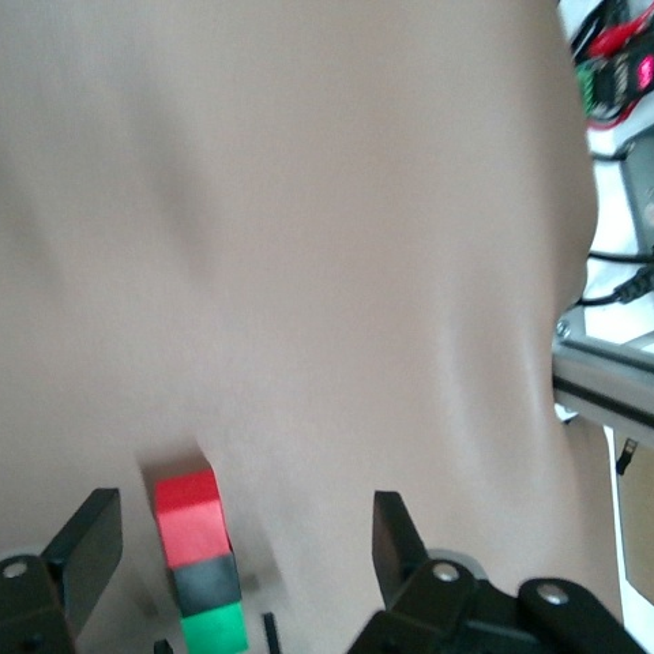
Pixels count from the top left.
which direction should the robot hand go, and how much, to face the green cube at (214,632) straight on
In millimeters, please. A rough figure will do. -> 26 mm left; 110 mm down
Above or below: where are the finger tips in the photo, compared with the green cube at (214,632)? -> above
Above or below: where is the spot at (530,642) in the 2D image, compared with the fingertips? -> below
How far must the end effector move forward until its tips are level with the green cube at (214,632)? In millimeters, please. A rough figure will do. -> 110 mm
